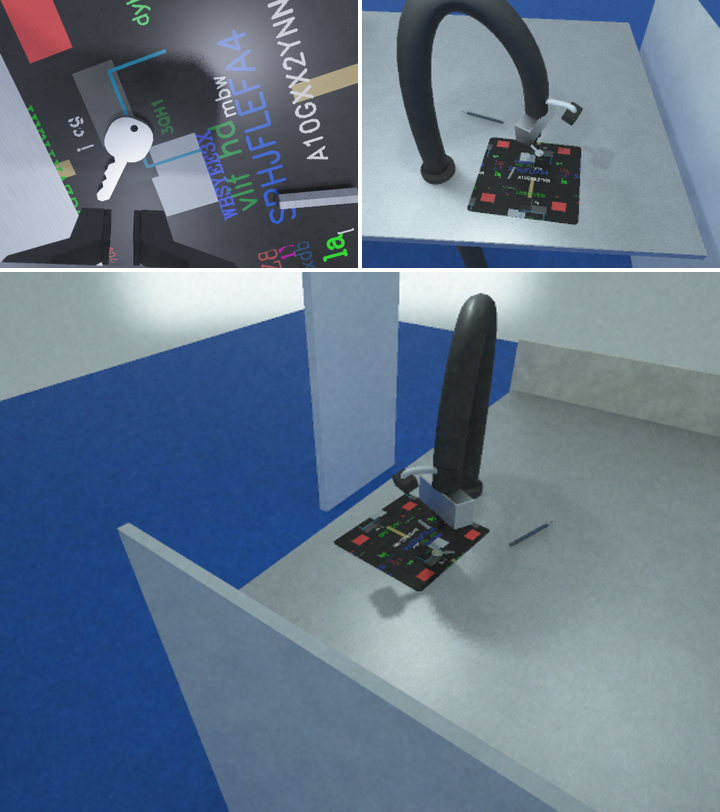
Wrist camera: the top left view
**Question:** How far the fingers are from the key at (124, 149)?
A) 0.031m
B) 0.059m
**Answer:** B) 0.059m

